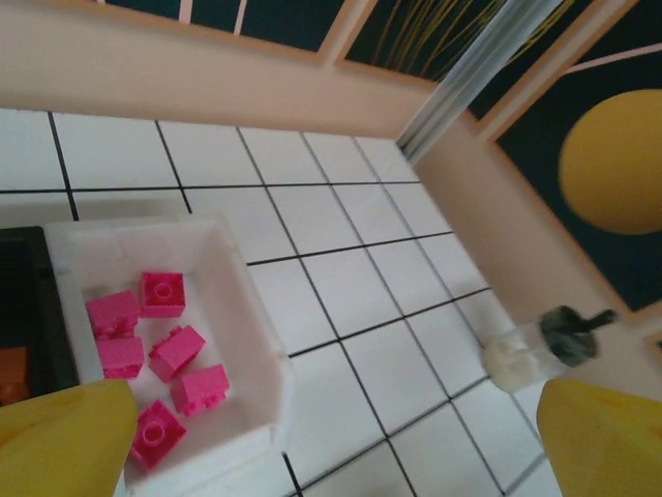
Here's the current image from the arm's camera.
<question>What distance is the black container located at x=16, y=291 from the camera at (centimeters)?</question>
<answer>Approximately 26.5 centimeters.</answer>
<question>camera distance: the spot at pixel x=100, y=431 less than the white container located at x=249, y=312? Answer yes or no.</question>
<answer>Yes</answer>
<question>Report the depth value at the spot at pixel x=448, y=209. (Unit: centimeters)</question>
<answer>Depth: 71.1 centimeters.</answer>
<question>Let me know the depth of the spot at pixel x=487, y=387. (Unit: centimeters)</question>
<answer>47.5 centimeters, roughly.</answer>
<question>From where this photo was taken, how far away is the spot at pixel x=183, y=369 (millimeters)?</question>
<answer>Close to 317 millimeters.</answer>
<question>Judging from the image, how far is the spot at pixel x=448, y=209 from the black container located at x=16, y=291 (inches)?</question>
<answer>Roughly 24.2 inches.</answer>
